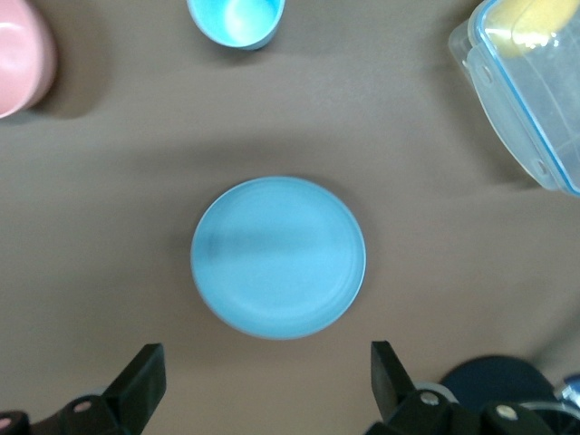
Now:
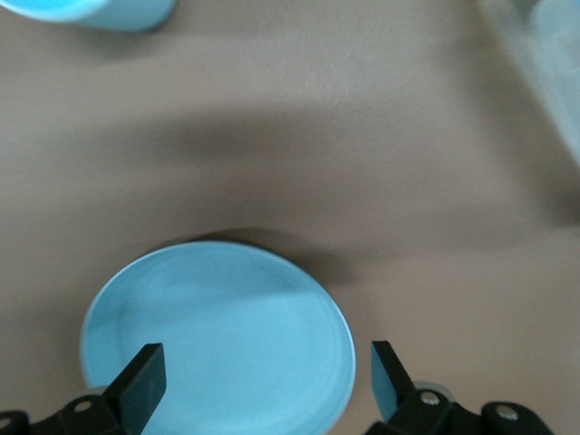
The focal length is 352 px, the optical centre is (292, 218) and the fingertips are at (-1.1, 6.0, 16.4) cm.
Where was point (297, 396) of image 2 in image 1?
[325, 290]
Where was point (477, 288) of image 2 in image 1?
[443, 221]
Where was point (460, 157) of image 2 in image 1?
[436, 136]
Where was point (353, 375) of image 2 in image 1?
[363, 276]
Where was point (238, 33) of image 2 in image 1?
[308, 54]
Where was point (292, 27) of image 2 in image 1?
[339, 52]
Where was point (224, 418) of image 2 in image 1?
[275, 307]
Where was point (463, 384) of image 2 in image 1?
[434, 290]
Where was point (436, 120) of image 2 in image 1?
[422, 111]
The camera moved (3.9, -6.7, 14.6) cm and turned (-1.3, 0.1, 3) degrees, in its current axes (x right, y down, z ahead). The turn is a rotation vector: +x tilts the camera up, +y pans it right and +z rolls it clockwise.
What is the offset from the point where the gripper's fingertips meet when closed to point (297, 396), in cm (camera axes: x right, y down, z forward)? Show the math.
In image 1: (325, 290)
Lens distortion: small
Corrected for the turn = (325, 290) rotated by (1.3, -0.1, -3) degrees = (328, 280)
Shift in y = 280 − 396 = -116 px
Pixels from centre = 280 − 218 = 62 px
Depth = (focal length × move down − pixels from centre × move ahead) ÷ shift = (352 × (-6.7) − 62 × 14.6) ÷ (-116) = (-2358.4 − 905.2) ÷ (-116) = -3263.6 ÷ (-116) = 28.1 cm
Right of the camera = (x − centre x) × depth ÷ focal length = (297 − 292) × 28.1 ÷ 352 = 0.4 cm
Down from the camera = (y − centre y) × depth ÷ focal length = (396 − 218) × 28.1 ÷ 352 = 14.2 cm
Offset = (right, down, depth) − fingertips = (0.4, 14.2, 28.1) − (-1.1, 6.0, 16.4) = (1.5, 8.2, 11.7) cm
If I closed now, would that point be between the fingertips? no
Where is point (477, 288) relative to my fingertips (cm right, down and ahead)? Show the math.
In image 1: (443, 221)
Lens distortion: small
Corrected for the turn = (443, 221) rotated by (1.3, -0.1, -3) degrees = (442, 205)
Shift in y = 205 − 288 = -83 px
Pixels from centre = 205 − 218 = -13 px
Depth = (focal length × move down − pixels from centre × move ahead) ÷ shift = (352 × (-6.7) − (-13) × 14.6) ÷ (-83) = (-2358.4 − (-189.8)) ÷ (-83) = -2168.6 ÷ (-83) = 26.1 cm
Right of the camera ≈ 13.9 cm
Down from the camera ≈ 5.2 cm
Offset = (right, down, depth) − fingertips = (13.9, 5.2, 26.1) − (-1.1, 6.0, 16.4) = (15.0, -0.8, 9.7) cm
If I closed now, would that point be between the fingertips? no
